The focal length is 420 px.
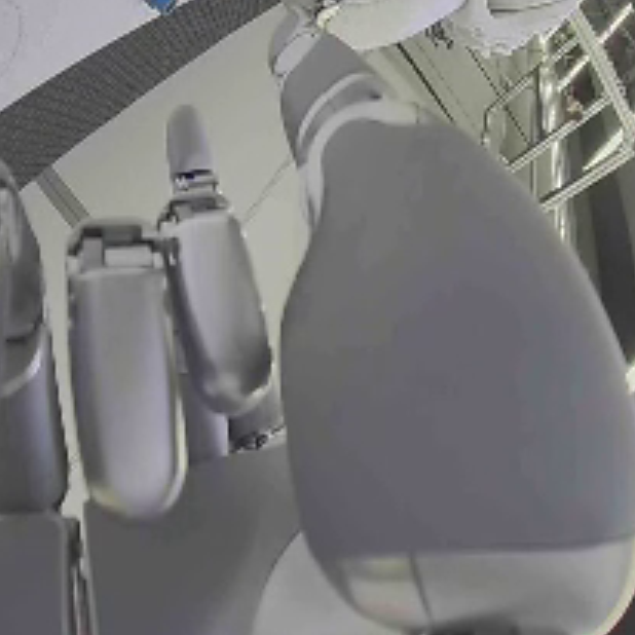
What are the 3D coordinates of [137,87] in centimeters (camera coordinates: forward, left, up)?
(36.3, 18.3, 17.9)

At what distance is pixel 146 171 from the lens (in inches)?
43.74

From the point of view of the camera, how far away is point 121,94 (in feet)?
1.120

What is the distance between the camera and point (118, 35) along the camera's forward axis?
0.249 metres

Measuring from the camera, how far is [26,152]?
0.835ft

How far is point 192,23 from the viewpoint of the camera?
1.190ft

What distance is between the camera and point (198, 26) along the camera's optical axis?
386 mm

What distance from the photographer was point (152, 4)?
231mm

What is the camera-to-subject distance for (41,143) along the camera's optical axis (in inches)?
10.50

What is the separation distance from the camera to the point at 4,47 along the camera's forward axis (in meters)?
0.155
